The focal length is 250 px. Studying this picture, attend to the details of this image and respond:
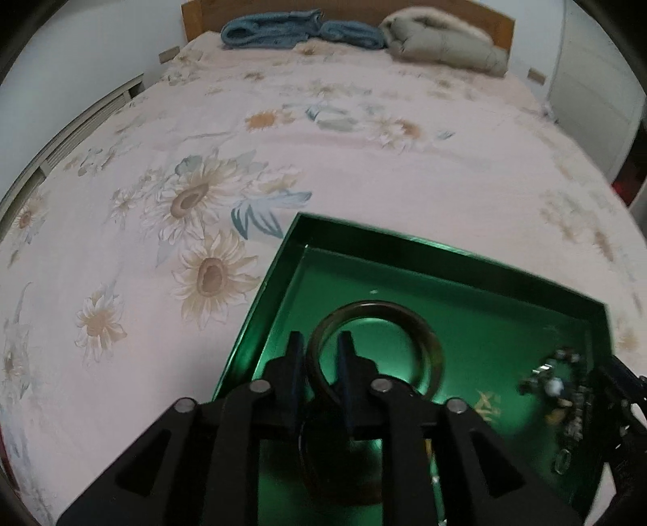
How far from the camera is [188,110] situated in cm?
40.4

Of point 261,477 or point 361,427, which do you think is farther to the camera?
point 261,477

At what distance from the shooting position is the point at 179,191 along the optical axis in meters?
0.232

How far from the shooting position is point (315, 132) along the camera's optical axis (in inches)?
11.13

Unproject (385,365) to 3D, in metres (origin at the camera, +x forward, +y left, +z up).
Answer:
(0.135, -0.038, -0.054)

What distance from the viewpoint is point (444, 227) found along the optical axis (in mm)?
191

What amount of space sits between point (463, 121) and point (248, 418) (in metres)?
0.498

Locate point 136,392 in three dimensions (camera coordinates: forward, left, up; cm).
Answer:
(12.2, 12.7, -8.2)

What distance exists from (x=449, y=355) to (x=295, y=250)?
0.398 ft

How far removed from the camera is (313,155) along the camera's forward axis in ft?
0.824

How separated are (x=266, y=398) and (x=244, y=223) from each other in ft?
0.512

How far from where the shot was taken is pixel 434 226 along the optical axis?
191 millimetres

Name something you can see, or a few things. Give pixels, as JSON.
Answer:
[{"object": "amber bangle", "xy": [420, 328]}]

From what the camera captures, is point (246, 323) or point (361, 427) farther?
point (246, 323)

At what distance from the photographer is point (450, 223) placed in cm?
19.3

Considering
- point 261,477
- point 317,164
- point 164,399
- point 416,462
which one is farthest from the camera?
point 317,164

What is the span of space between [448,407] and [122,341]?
208 millimetres

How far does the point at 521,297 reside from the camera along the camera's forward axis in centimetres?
14.7
